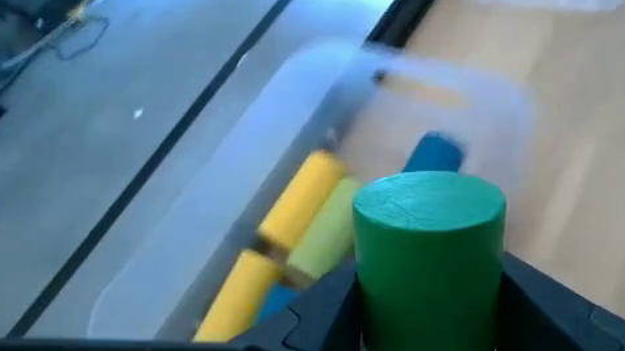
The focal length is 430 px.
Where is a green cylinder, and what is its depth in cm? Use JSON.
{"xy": [429, 213], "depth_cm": 7.9}
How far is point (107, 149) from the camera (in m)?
1.739
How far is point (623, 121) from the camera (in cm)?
25.9
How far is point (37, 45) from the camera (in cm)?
230.8
